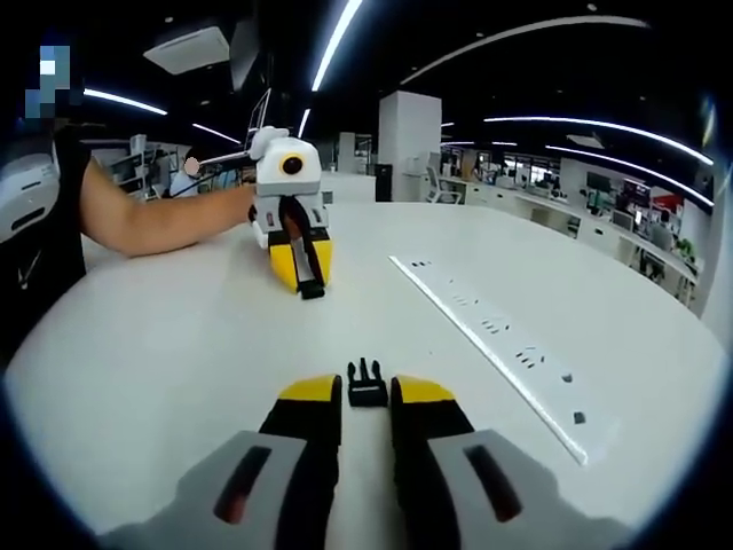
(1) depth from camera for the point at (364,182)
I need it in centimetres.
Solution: 202.2
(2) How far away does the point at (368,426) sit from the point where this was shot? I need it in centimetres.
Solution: 10.0
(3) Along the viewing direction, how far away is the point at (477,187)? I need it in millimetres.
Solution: 2443
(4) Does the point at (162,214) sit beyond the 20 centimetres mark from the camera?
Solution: Yes
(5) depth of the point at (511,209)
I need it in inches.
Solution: 79.9
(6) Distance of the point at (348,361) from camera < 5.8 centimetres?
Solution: No
